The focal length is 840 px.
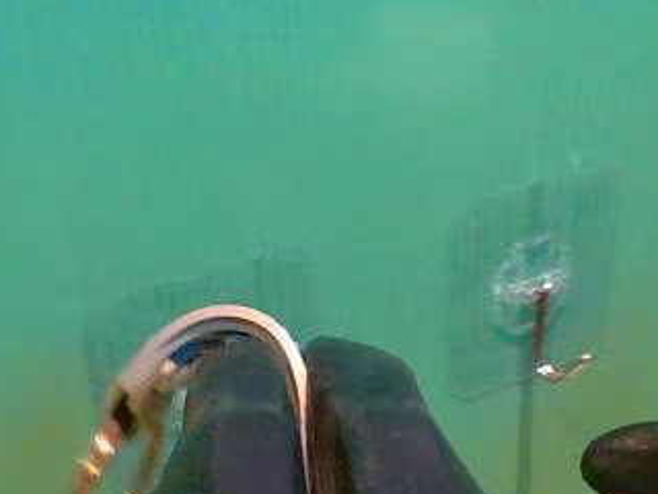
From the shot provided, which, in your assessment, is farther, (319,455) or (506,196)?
(506,196)

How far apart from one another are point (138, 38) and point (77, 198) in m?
0.034

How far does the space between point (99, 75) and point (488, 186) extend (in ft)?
0.342

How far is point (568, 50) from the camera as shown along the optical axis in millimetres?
220

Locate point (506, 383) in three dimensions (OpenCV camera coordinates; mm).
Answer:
(50, 40, 246)

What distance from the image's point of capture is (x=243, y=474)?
0.068 metres

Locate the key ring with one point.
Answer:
(161, 381)

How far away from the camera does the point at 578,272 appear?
246 mm

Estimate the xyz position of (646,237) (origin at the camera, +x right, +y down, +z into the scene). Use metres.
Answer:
(0.091, -0.002, 0.255)

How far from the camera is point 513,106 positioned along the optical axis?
0.217 meters

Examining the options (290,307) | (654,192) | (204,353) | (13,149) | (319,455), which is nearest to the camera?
(319,455)

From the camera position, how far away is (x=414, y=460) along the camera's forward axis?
69mm

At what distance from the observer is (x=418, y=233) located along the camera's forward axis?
21.5 centimetres

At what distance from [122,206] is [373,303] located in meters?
0.071

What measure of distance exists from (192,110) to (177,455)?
114 mm

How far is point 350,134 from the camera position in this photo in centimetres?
19.8

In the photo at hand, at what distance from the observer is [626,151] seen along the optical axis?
240 mm

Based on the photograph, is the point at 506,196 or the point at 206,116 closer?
the point at 206,116
